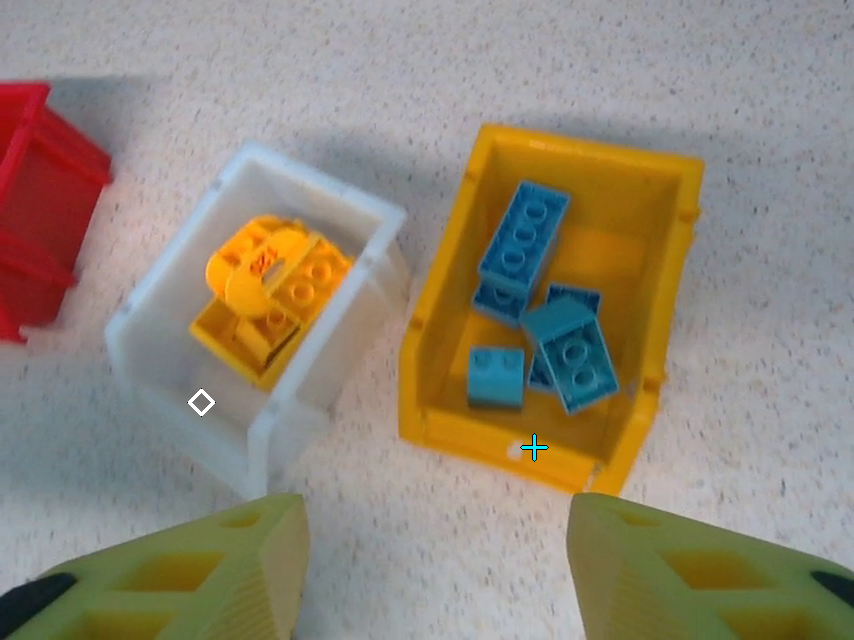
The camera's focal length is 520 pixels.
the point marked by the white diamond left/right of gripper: left
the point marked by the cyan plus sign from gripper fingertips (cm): 18
